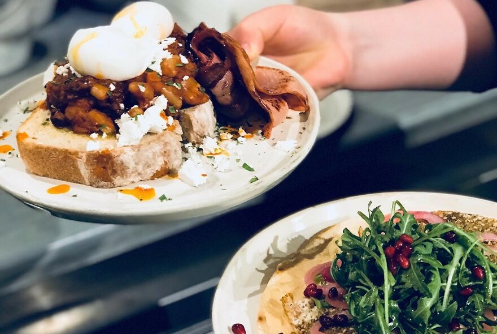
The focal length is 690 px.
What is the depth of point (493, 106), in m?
0.644
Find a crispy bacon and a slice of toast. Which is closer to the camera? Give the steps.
Crispy bacon: at (243, 81), depth ≈ 51.8 cm
Slice of toast: at (97, 162), depth ≈ 46.2 cm
Comparison: 46.2 < 51.8
Answer: slice of toast
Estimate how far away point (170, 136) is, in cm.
48.4
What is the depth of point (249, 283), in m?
0.440
